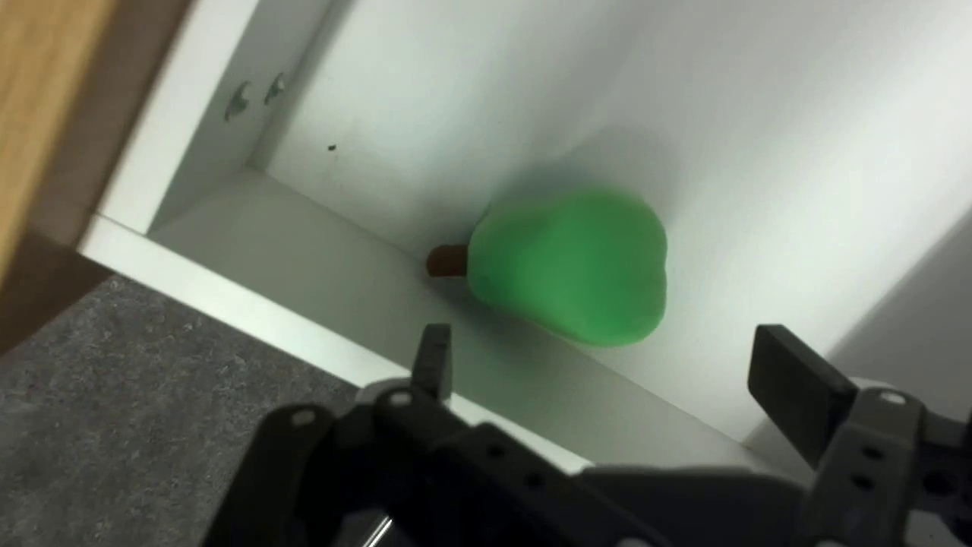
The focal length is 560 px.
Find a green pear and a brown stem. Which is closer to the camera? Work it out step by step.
Green pear: at (569, 267), depth ≈ 20.3 cm
Brown stem: at (447, 260), depth ≈ 23.9 cm
Comparison: 20.3 < 23.9
Closer: green pear
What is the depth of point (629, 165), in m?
0.25
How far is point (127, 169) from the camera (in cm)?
14.0
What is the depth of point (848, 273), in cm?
28.6
